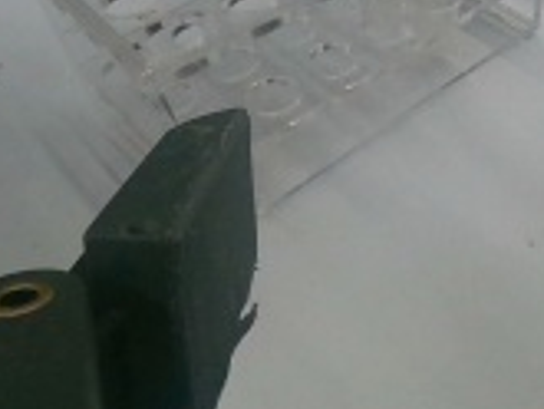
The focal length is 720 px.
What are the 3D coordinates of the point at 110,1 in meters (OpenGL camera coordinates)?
(-0.046, 0.059, -0.214)

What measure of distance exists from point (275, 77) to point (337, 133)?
36 mm

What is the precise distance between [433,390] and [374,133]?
3.89 inches

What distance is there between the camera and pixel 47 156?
0.915 feet

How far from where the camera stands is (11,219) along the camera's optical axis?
0.26 m

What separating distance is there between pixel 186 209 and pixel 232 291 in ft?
0.06

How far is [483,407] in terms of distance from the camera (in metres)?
0.18

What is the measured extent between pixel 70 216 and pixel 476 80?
152mm

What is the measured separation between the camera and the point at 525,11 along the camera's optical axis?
0.28m

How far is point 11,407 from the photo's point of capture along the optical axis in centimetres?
6.3

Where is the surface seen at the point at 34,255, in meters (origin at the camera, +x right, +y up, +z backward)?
(-0.075, -0.016, -0.249)

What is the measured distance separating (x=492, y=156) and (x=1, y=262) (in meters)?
0.17

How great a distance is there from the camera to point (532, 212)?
21.8 centimetres

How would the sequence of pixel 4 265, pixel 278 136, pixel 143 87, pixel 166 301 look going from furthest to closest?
pixel 4 265, pixel 278 136, pixel 143 87, pixel 166 301

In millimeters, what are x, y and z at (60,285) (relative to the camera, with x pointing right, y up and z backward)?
(-21, -8, -77)

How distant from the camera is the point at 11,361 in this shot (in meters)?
0.07

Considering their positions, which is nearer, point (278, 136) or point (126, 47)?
point (126, 47)

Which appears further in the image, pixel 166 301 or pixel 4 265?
pixel 4 265

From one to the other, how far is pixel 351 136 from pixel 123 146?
0.277ft

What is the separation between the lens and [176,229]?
77mm

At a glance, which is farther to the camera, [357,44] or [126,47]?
[357,44]

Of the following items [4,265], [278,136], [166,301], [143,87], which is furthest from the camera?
[4,265]

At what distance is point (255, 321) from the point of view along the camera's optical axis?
214 mm
